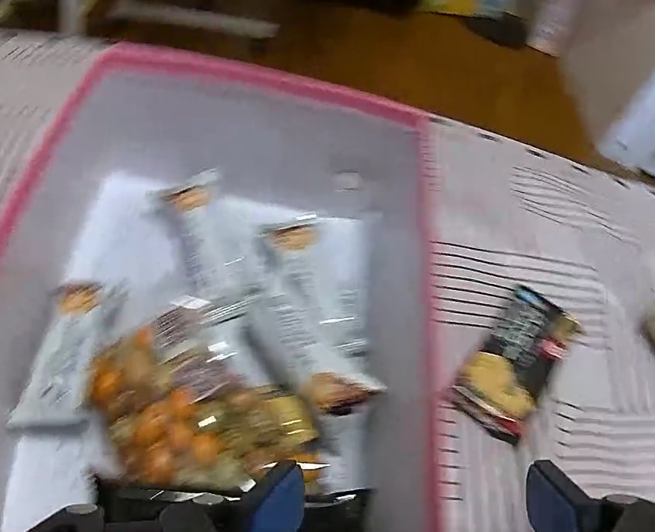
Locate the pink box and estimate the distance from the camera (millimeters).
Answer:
(422, 323), 269 millimeters

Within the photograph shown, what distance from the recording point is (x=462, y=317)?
40.1cm

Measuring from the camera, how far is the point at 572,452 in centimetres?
35.1

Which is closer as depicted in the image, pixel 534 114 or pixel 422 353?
pixel 422 353

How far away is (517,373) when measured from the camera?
1.198ft

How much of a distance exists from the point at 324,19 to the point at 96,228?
1.254 meters

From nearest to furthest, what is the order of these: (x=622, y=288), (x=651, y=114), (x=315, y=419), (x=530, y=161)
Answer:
(x=315, y=419) < (x=622, y=288) < (x=530, y=161) < (x=651, y=114)

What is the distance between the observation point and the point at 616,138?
1377 millimetres

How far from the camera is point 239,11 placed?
1374 mm

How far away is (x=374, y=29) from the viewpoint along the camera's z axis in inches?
58.38

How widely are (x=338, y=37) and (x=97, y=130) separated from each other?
1.188 meters

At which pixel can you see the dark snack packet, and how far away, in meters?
(517, 362), 0.371 meters

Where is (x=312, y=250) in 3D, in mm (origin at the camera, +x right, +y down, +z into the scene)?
(-10, -10, 371)

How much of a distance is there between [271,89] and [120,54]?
0.096 m

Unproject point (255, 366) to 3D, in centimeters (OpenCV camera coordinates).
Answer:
(-4.3, 5.8, 33.9)

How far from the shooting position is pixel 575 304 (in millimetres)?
431

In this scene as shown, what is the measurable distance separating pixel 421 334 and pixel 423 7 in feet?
5.197

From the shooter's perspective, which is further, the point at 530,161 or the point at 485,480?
the point at 530,161

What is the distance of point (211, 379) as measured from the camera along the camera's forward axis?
287 millimetres

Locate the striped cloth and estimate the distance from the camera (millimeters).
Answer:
(599, 246), 481 millimeters
